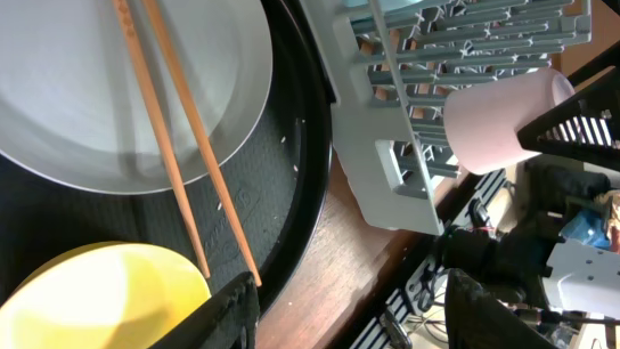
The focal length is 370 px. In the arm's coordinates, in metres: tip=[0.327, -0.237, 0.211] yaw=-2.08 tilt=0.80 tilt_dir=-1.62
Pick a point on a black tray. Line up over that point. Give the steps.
Black tray: pixel (48, 217)
Where the gripper would land: (142, 176)
Gap right in the image ≈ -0.051 m
Gap up in the image ≈ -0.022 m
Image right, in the arm's axes = (cos(yaw), sin(yaw)) = (cos(-2.08), sin(-2.08)) = (-0.487, -0.873)
Image up, in the arm's axes = (-sin(yaw), cos(yaw)) = (0.873, -0.487)
Move = gap right × image right + gap up × image up = -0.051 × (-0.487, -0.873) + (-0.022) × (0.873, -0.487) = (0.006, 0.055) m
New position = tip + move = (0.327, -0.237) + (0.006, 0.055) = (0.333, -0.182) m
Length of the move = √(0.006² + 0.055²) = 0.055 m
Lined up before moving (within 0.02 m)? 0.055 ≥ 0.02, so no
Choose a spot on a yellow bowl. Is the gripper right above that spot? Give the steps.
Yellow bowl: pixel (100, 301)
Where the gripper would land: (142, 176)
Gap right in the image ≈ -0.028 m
Gap up in the image ≈ -0.085 m
Image right, in the arm's axes = (cos(yaw), sin(yaw)) = (cos(-2.08), sin(-2.08)) = (-0.487, -0.873)
Image up, in the arm's axes = (-sin(yaw), cos(yaw)) = (0.873, -0.487)
Move = gap right × image right + gap up × image up = -0.028 × (-0.487, -0.873) + (-0.085) × (0.873, -0.487) = (-0.061, 0.066) m
New position = tip + move = (0.327, -0.237) + (-0.061, 0.066) = (0.266, -0.171) m
Length of the move = √((-0.061)² + 0.066²) = 0.090 m
Lined up (within 0.02 m)? 0.090 ≥ 0.02, so no
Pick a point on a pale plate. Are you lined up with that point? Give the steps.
Pale plate: pixel (71, 130)
Where the gripper would land: (142, 176)
Gap right in the image ≈ -0.036 m
Gap up in the image ≈ 0.031 m
Image right, in the arm's axes = (cos(yaw), sin(yaw)) = (cos(-2.08), sin(-2.08)) = (-0.487, -0.873)
Image up, in the arm's axes = (-sin(yaw), cos(yaw)) = (0.873, -0.487)
Move = gap right × image right + gap up × image up = -0.036 × (-0.487, -0.873) + 0.031 × (0.873, -0.487) = (0.045, 0.016) m
New position = tip + move = (0.327, -0.237) + (0.045, 0.016) = (0.372, -0.221) m
Length of the move = √(0.045² + 0.016²) = 0.048 m
Lined up (within 0.02 m)? 0.048 ≥ 0.02, so no
